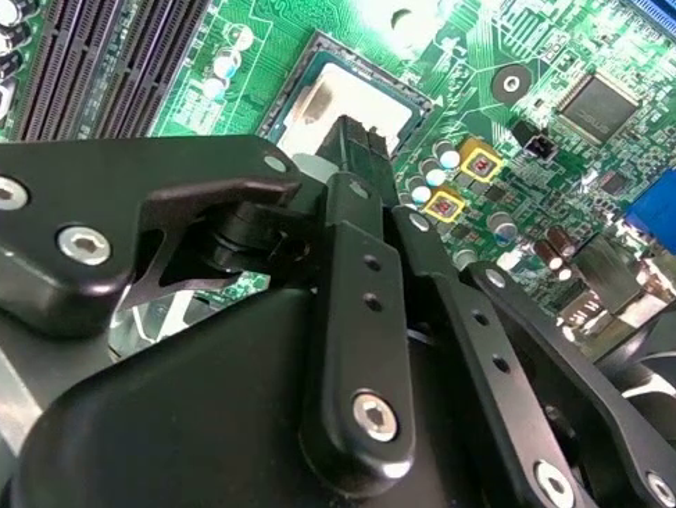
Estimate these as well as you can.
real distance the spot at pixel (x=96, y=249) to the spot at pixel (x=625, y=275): 173 mm
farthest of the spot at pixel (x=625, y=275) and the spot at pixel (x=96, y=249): the spot at pixel (x=625, y=275)
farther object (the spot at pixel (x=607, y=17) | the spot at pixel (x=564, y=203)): the spot at pixel (x=564, y=203)
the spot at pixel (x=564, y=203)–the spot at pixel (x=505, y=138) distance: 36 mm
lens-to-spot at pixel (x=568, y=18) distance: 159 mm
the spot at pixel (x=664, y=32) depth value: 162 mm
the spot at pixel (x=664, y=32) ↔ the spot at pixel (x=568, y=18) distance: 29 mm
